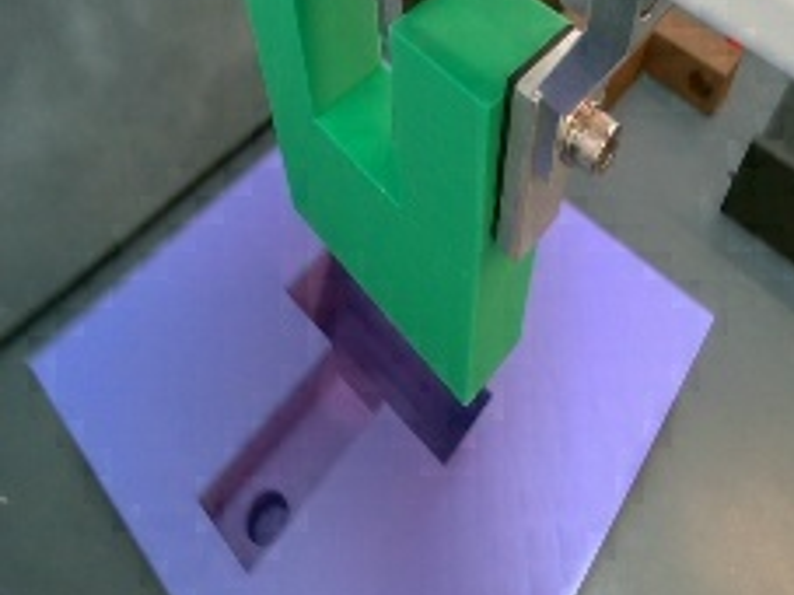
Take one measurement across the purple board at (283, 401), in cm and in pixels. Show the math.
Actual size ≈ 23.9 cm
Opposite edges: (99, 305), (590, 560)
Size in the image = sqrt((590 - 99)^2 + (560 - 305)^2) = 553 px
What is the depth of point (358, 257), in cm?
20.4
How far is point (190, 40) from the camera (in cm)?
36.2
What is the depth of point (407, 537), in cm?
21.6
